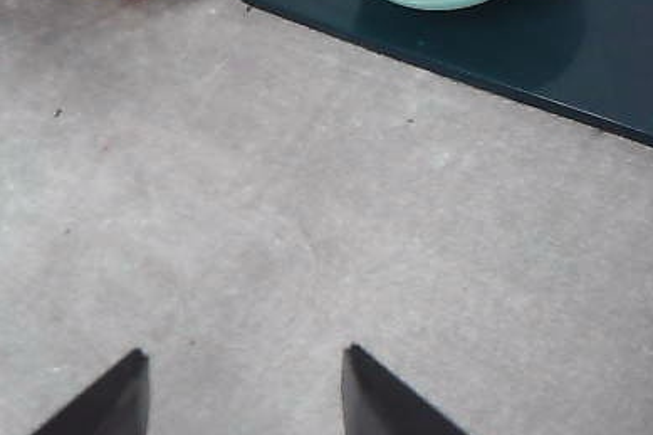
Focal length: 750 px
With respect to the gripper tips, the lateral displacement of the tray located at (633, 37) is 170 mm right.
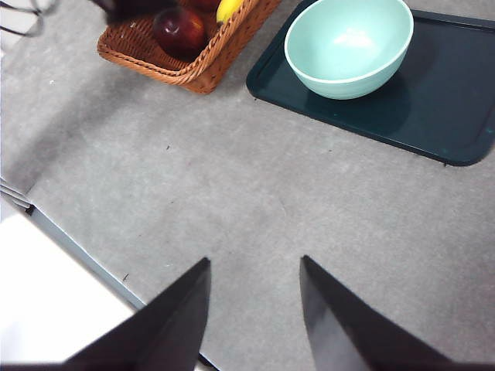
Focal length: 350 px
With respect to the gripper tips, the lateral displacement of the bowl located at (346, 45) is 102 mm right.
